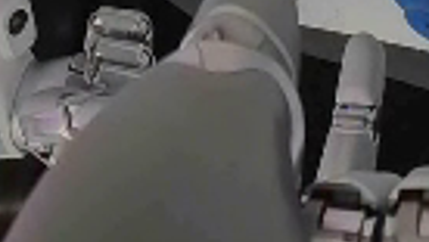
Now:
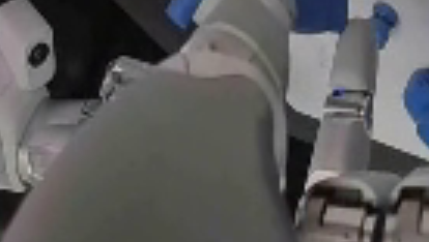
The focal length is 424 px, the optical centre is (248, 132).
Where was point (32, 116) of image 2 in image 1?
[20, 83]
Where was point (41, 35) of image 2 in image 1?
[18, 2]
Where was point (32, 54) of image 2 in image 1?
[11, 22]
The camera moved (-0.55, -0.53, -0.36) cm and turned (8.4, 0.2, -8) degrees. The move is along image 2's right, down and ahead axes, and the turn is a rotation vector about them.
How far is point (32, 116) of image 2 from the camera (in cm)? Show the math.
Match in image 1: (20, 83)
Lens distortion: too large to triangulate
Depth ≈ 27.5 cm
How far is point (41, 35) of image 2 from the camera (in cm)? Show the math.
Match in image 1: (18, 2)
Lens distortion: too large to triangulate
Depth ≈ 25.5 cm
